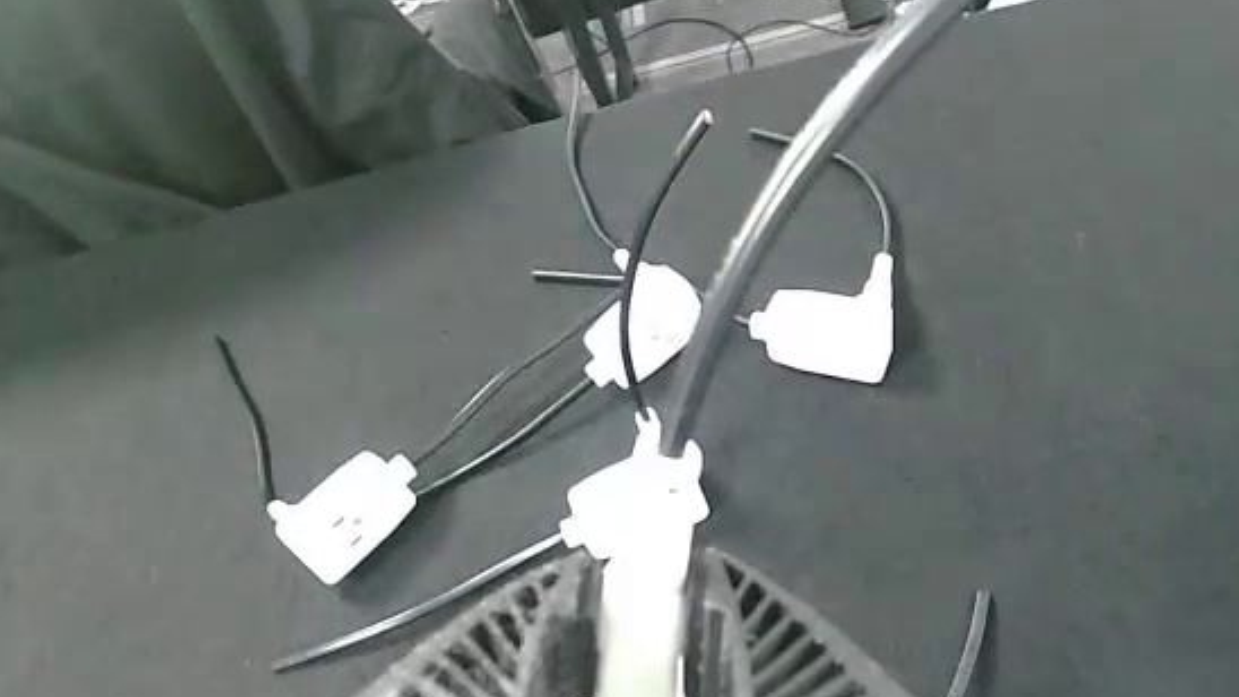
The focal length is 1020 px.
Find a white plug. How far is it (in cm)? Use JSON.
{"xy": [837, 336], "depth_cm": 40.4}
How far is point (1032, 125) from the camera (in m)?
0.437
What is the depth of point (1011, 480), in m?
0.363
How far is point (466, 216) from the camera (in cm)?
50.1
